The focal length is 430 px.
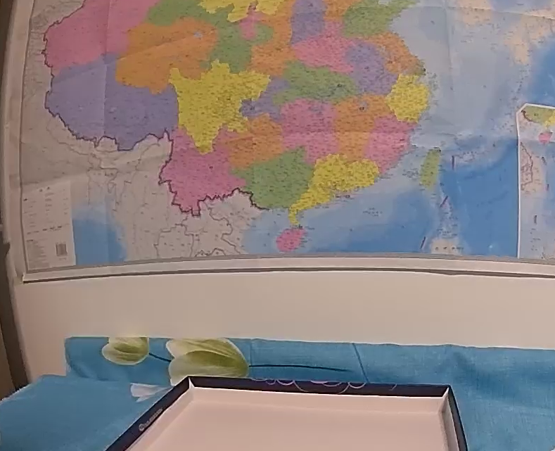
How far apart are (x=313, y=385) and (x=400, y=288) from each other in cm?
16.0

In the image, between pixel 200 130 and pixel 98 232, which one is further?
pixel 98 232

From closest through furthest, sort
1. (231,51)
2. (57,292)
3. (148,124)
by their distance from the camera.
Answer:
(231,51), (148,124), (57,292)

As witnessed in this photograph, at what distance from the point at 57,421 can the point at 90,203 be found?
33.2 cm

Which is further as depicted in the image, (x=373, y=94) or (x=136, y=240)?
(x=136, y=240)

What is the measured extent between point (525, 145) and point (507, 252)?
0.437ft

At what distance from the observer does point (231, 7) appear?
0.548 meters

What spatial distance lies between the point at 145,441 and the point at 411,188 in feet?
1.307

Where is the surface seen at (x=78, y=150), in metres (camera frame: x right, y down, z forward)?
(-0.313, -0.135, 0.634)

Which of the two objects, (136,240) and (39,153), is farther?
(39,153)

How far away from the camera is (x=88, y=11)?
62.5 centimetres

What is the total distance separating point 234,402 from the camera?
0.448 m

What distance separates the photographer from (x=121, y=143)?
0.608 meters

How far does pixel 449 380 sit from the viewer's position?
1.481 feet

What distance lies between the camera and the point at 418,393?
40.2 centimetres

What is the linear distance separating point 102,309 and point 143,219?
0.528 feet

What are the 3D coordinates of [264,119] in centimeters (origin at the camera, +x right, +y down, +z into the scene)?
(-1.8, -13.5, 53.8)

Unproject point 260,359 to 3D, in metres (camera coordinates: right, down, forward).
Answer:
(-0.023, 0.170, 0.529)

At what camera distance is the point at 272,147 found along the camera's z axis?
537 millimetres

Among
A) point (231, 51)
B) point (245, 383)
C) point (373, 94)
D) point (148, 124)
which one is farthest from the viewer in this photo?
point (148, 124)

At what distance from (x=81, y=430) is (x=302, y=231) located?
0.348m

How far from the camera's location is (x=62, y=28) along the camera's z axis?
0.643 meters

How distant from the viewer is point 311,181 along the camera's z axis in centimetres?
52.4
